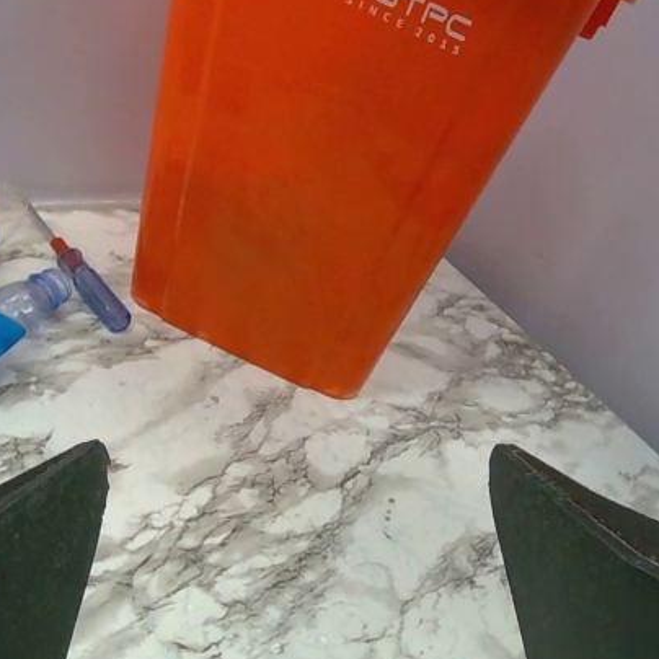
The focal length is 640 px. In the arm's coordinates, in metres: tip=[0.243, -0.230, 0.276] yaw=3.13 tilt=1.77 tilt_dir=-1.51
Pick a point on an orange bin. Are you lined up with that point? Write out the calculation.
Orange bin: at (338, 118)
Where the gripper would land if lowered straight down: below the picture
Gap right in the picture ~ 0.022 m
Gap up in the picture ~ 0.343 m
Picture right, in the arm's axes = (cos(yaw), sin(yaw)) = (cos(3.13), sin(3.13)) = (-1.000, 0.012)
Picture up, in the arm's axes = (-sin(yaw), cos(yaw)) = (-0.012, -1.000)
Move = gap right * picture right + gap up * picture up = 0.022 * (-1.000, 0.012) + 0.343 * (-0.012, -1.000) = (-0.026, -0.343) m
Target = tip + move = (0.243, -0.230) + (-0.026, -0.343) = (0.217, -0.573) m
Length of the move = sqrt((-0.026)**2 + (-0.343)**2) = 0.344 m
Lined up (within 0.02 m)? 0.344 >= 0.02, so no
